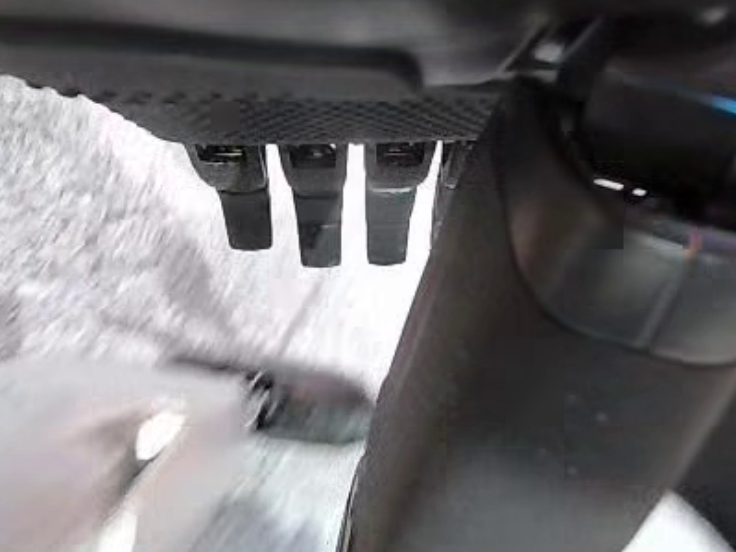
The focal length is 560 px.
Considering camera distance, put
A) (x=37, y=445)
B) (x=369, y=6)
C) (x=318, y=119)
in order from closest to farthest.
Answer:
(x=369, y=6) < (x=318, y=119) < (x=37, y=445)

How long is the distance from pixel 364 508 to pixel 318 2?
0.06m

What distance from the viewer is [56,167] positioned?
0.45m

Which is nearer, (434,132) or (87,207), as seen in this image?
(434,132)

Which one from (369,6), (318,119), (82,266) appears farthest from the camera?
(82,266)

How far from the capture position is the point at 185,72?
6.2 centimetres

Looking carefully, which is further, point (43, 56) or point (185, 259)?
point (185, 259)

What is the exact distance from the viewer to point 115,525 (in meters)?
0.13

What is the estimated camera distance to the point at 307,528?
43.5 centimetres

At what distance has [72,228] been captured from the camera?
44.2 cm

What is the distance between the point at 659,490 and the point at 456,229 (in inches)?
1.42

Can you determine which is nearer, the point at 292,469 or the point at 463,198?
the point at 463,198

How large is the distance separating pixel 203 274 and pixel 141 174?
3.77 inches

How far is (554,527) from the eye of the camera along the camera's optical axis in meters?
0.06

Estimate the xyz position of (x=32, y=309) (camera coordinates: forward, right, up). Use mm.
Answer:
(428, -260, -26)

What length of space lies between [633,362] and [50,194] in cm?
48.2

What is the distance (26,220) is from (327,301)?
244 millimetres

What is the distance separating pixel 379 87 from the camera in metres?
0.07

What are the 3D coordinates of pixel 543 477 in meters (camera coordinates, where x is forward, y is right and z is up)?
(0.060, 0.019, -0.022)

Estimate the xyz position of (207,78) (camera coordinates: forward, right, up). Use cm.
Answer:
(6.3, -1.8, 2.2)

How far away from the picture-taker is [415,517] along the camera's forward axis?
0.07 meters

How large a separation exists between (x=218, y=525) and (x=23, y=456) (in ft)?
1.09

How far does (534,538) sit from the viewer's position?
0.07 m
